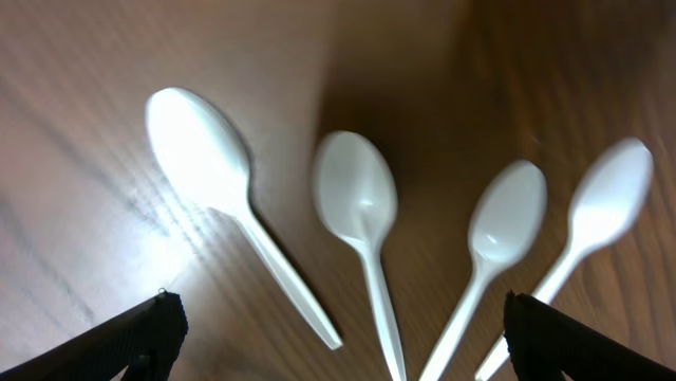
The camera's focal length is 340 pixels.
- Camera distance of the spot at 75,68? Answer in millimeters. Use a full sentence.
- In camera coordinates, the spot at 75,68 has a depth of 155 mm.
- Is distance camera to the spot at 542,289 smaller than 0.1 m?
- Nope.
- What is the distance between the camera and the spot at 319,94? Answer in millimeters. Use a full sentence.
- Along the camera's viewing axis, the spot at 319,94 is 166 mm out.
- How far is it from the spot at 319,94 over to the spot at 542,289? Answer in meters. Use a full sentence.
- The segment joining the spot at 319,94 and the spot at 542,289 has a length of 0.175 m.
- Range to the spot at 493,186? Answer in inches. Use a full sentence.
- Seen from the camera, the spot at 493,186 lies at a depth of 7.3 in.
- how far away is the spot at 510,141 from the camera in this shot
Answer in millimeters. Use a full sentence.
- Looking through the camera, the spot at 510,141 is about 180 mm away.
